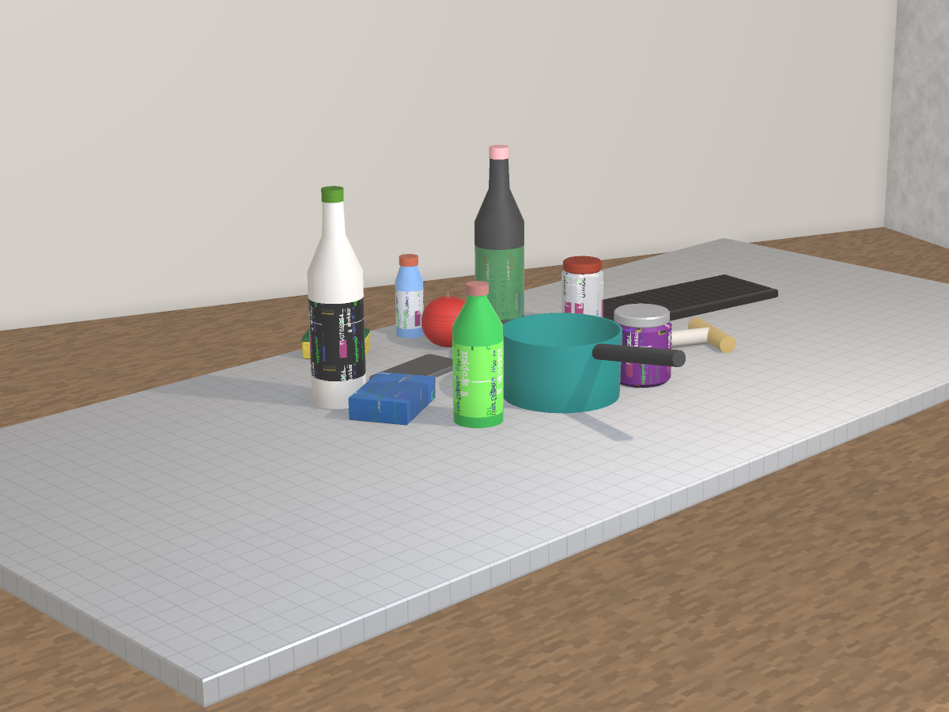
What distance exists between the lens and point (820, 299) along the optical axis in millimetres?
2961

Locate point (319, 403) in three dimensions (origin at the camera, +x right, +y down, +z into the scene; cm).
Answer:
(-21.3, 6.5, 244.8)

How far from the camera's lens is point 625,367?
251.2 cm

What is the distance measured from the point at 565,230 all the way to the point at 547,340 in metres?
3.63

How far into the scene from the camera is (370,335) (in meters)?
2.78

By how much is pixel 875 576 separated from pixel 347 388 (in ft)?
5.36

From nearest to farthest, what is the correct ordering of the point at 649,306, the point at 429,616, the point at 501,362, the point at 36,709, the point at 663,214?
the point at 501,362 < the point at 649,306 < the point at 36,709 < the point at 429,616 < the point at 663,214

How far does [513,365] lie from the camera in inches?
95.64

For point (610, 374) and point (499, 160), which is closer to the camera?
point (610, 374)

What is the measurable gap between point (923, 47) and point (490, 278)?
4092 mm

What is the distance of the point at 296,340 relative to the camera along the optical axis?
5.33m

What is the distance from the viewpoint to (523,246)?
2.71 meters

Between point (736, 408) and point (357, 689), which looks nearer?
point (736, 408)

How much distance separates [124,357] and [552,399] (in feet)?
9.79

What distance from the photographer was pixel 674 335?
2.69 m

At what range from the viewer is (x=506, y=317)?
2.71 meters

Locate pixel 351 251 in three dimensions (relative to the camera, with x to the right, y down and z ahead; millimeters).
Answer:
(-167, -142, 2407)
